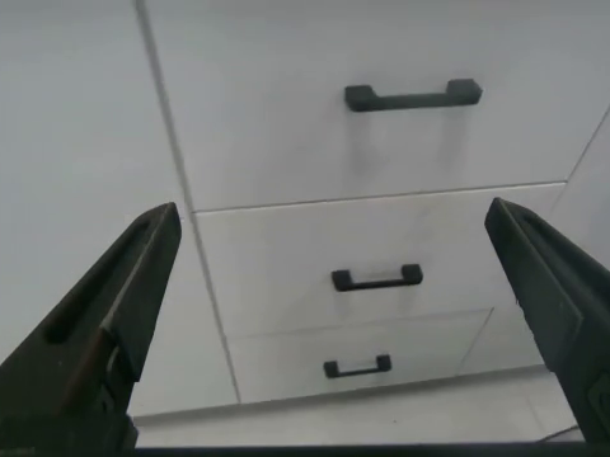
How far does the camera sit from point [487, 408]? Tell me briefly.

Close to 80.3 centimeters.

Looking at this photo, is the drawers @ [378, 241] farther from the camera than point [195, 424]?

no

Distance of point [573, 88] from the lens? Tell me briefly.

Its depth is about 36.6 centimeters.

